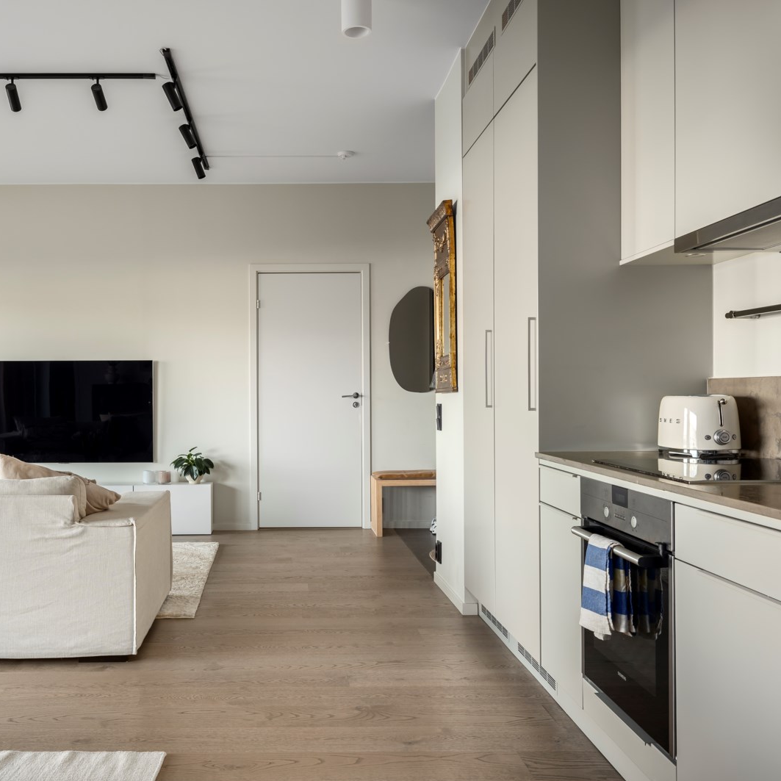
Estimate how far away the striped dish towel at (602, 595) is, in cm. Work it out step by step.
Endpoints: (592, 533), (608, 637)
Actual span ≈ 28.6 cm
Span in the image = sqrt((608 - 592)^2 + (637 - 533)^2) = 105 px
Focal length ≈ 790 px
Distance = focal length * actual span / span in the image = 790 * 28.6 / 105 = 215.2 cm
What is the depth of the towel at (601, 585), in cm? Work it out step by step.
Endpoints: (592, 533), (607, 638)
Actual span ≈ 28.8 cm
Span in the image = sqrt((607 - 592)^2 + (638 - 533)^2) = 106 px
Distance = focal length * actual span / span in the image = 790 * 28.8 / 106 = 214.6 cm
